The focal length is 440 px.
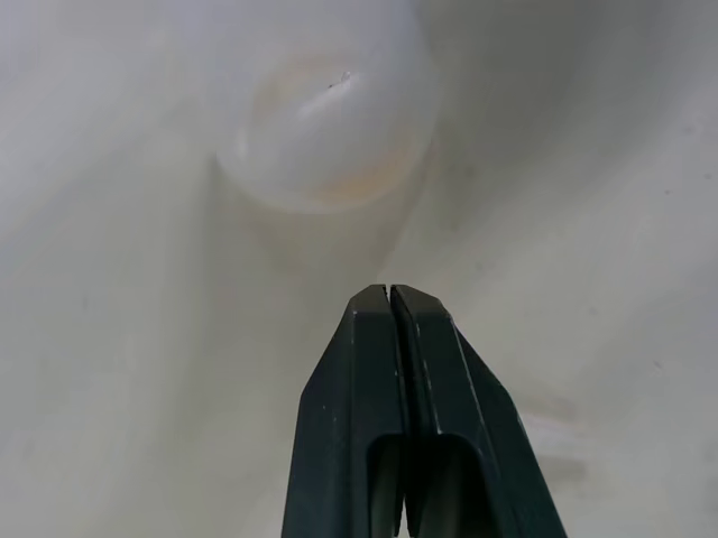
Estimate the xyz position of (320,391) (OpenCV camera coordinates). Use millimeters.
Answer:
(-5, 18, 65)

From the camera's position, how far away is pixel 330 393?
64 mm

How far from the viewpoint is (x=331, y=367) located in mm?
69

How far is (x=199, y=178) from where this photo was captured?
197mm

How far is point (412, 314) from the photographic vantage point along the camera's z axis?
0.074m

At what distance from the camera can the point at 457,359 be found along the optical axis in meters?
0.067

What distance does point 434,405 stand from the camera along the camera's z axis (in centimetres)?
6.0

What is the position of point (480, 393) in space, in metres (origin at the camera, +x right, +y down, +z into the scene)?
(0.018, 0.018, 0.064)

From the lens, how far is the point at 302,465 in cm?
5.7

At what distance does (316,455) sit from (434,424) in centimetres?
1.6

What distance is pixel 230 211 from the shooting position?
188 mm

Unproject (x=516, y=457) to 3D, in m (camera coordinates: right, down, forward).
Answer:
(0.021, 0.024, 0.058)

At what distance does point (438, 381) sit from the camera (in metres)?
0.063
